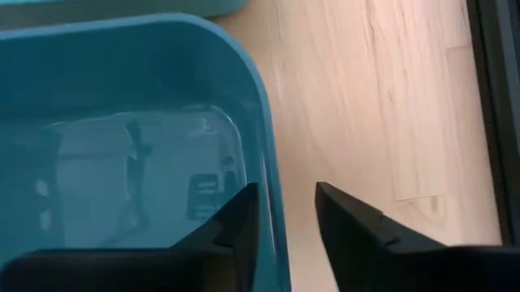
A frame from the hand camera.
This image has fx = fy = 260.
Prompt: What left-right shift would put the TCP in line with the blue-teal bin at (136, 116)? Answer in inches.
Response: Left 3 in

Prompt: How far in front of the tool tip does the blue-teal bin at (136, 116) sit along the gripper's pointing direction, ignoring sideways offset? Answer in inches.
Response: 2 in

